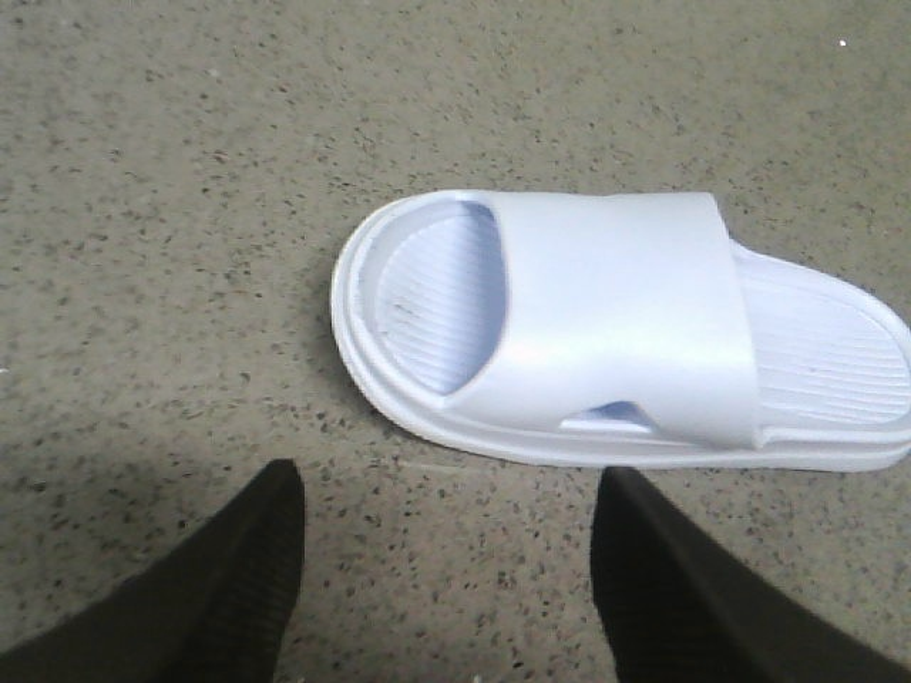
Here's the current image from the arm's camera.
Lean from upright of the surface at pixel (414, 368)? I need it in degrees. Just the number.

68

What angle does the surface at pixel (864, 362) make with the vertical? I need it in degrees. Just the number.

71

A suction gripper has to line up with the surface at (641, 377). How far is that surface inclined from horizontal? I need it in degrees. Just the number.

34

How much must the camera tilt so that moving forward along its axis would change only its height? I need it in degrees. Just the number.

33

